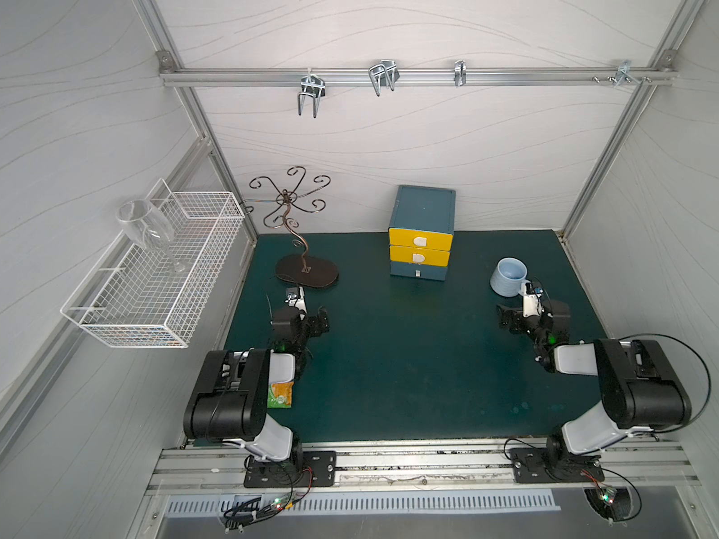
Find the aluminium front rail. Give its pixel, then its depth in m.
(185, 470), 0.763 m
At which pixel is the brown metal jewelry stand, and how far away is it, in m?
(296, 269), 1.107 m
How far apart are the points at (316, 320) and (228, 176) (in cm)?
56.2
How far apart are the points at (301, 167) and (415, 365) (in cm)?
65.0
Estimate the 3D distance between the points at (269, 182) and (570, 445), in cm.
94.9
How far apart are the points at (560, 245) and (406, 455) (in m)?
0.899
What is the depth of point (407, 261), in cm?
105.4
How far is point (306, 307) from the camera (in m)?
0.858
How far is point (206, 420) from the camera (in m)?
0.446
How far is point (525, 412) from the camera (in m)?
0.840
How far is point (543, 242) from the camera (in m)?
1.242
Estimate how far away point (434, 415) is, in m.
0.833
